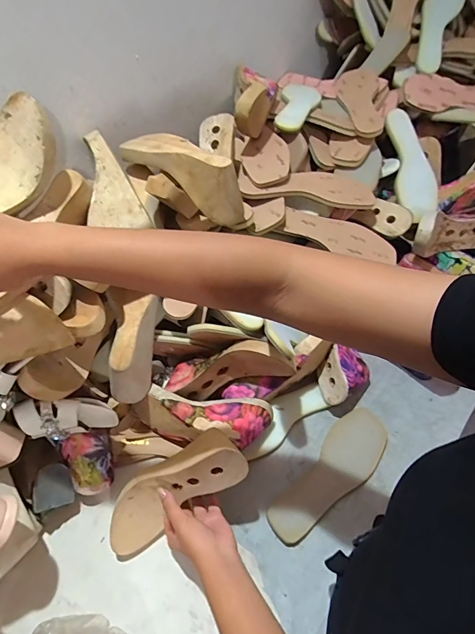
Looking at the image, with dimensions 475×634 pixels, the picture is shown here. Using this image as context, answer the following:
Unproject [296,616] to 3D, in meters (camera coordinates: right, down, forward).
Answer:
(0.076, 0.383, 0.474)

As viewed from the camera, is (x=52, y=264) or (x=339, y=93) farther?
(x=339, y=93)

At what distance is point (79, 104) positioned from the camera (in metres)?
0.567

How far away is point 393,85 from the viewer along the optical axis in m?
0.807

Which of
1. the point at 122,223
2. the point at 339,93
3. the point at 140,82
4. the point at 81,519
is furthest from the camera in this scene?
the point at 339,93

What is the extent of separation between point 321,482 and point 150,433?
28.6cm

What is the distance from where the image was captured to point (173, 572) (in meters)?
0.507

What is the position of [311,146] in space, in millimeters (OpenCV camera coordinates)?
(151, -348, 758)

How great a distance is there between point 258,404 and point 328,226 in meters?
0.325

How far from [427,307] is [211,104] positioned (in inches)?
26.76

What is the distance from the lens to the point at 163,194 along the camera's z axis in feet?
1.579

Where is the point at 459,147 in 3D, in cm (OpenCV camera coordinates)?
(51.3, -39.1, 85.6)

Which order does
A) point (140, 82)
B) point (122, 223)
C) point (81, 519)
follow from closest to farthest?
point (122, 223), point (81, 519), point (140, 82)

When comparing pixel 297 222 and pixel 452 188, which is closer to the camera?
pixel 297 222

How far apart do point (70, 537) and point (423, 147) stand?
3.020ft

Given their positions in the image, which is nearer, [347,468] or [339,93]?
[347,468]

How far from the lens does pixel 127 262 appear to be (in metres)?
0.305

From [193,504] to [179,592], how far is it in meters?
0.109

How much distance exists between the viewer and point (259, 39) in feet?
3.220

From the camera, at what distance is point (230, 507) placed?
550mm

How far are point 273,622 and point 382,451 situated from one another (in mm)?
313

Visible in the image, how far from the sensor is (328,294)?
10.96 inches

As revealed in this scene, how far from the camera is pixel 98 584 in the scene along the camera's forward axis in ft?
1.645
